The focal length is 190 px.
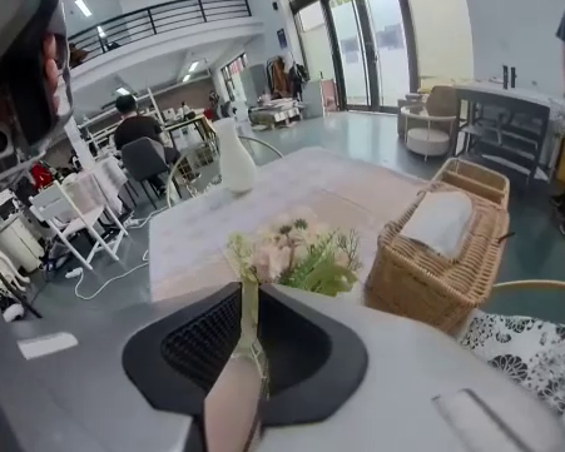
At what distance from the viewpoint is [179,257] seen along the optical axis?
0.356m

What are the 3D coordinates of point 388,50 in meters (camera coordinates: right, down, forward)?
(1.833, -2.654, 2.079)

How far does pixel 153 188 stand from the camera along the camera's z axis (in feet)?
6.470

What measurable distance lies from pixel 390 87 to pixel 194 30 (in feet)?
13.877

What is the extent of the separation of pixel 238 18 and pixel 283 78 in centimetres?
200.4

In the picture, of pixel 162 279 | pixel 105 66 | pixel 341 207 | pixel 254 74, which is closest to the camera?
pixel 162 279

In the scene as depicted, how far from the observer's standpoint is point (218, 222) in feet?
1.398

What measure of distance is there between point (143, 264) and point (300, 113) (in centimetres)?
380.0

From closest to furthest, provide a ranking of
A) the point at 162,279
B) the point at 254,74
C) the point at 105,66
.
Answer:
the point at 162,279
the point at 105,66
the point at 254,74

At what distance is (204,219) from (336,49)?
4.216 metres

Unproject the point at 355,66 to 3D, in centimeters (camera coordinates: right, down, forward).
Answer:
(147.3, -286.2, 271.5)

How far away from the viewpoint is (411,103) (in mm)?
1734

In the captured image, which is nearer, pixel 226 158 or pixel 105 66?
pixel 226 158

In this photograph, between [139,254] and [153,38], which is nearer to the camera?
[139,254]

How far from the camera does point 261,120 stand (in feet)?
12.597

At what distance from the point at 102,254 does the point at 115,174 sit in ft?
2.830

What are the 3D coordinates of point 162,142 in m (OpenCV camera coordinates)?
(-1.203, -0.820, 1.539)

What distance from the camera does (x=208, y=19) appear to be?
2734mm

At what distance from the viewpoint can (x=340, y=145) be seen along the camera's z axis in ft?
7.413

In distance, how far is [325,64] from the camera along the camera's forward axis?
3.084 metres

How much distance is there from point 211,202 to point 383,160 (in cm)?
183.5

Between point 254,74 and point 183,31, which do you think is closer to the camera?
point 183,31

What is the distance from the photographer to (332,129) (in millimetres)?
2794
